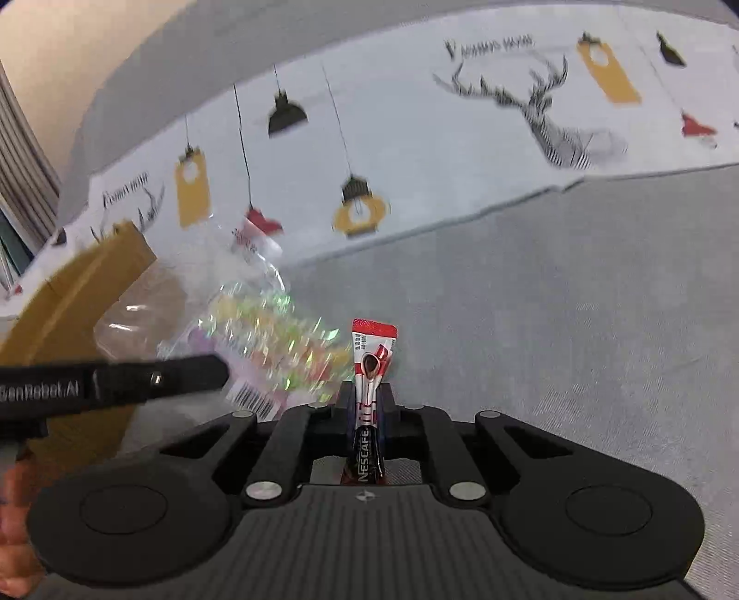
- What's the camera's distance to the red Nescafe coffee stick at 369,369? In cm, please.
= 14
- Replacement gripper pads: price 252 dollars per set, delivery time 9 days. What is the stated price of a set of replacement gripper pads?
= The stated price is 252 dollars per set.
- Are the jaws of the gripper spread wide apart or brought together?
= The jaws of the gripper are brought together around an item.
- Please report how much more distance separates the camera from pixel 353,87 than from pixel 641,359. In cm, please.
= 22
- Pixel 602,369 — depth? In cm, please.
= 16
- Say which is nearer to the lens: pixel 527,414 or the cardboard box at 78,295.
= pixel 527,414
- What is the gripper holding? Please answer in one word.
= Sachet
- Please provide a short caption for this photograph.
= A black robotic gripper works above a grey surface bordered by a white printed cloth with deer and lamp motifs.
